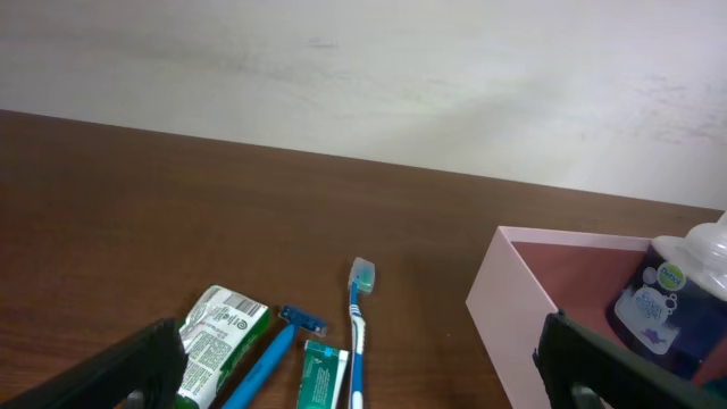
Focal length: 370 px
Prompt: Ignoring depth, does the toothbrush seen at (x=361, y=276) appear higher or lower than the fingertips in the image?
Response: higher

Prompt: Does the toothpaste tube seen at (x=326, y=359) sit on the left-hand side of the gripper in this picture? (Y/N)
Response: Y

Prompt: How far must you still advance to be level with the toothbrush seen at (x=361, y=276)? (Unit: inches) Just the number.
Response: 8.5

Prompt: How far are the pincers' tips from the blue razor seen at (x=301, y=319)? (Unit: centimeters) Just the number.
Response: 21.9

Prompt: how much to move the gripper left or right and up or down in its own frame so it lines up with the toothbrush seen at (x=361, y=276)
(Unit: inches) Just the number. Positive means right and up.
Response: -0.1, -5.7

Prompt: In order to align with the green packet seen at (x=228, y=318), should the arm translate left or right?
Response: left

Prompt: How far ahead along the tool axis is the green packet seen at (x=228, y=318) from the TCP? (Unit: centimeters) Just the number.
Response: 12.8

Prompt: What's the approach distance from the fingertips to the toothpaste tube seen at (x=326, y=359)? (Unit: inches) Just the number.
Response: 4.8

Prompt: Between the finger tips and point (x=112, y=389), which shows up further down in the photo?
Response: point (x=112, y=389)

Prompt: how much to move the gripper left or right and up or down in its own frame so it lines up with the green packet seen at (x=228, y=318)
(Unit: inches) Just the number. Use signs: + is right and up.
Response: -3.8, -4.5

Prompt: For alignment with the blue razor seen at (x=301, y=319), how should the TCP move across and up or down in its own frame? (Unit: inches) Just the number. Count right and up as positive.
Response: -2.0, -5.6

